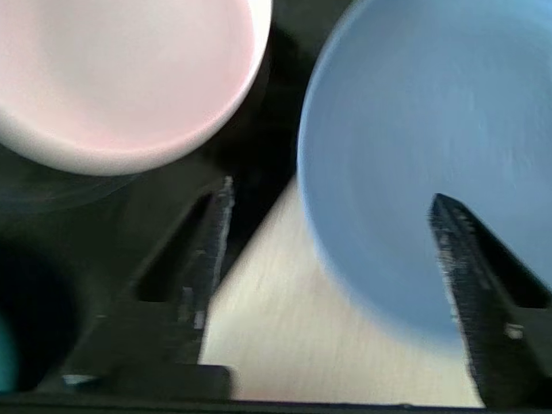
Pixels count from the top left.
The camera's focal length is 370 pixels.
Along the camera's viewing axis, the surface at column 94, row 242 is 8.6 in out.
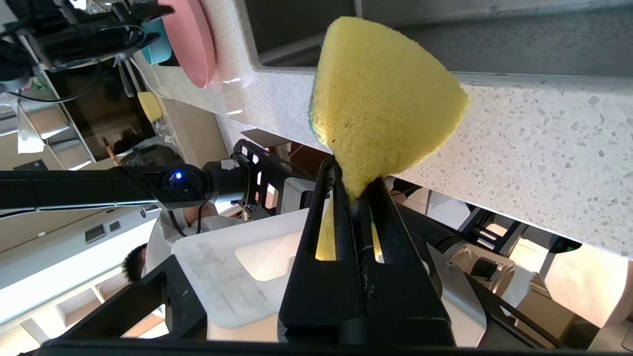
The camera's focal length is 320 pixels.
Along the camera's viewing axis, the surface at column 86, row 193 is 19.5 in out.
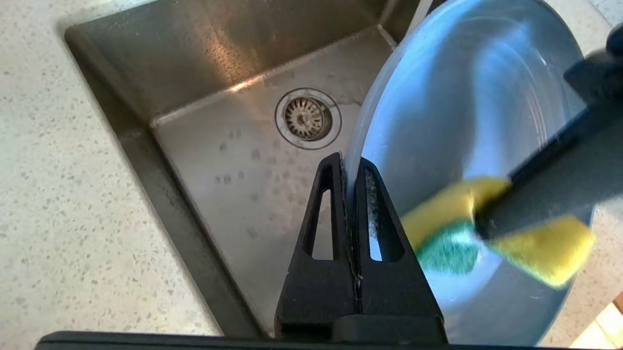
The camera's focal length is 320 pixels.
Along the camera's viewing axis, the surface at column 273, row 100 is 20.9 in out.
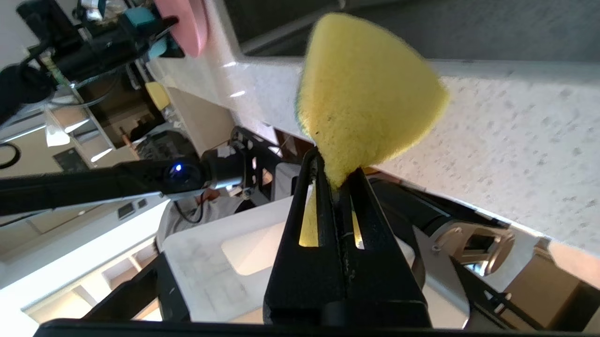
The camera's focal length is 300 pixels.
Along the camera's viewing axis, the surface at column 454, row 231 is 17.8 in out.
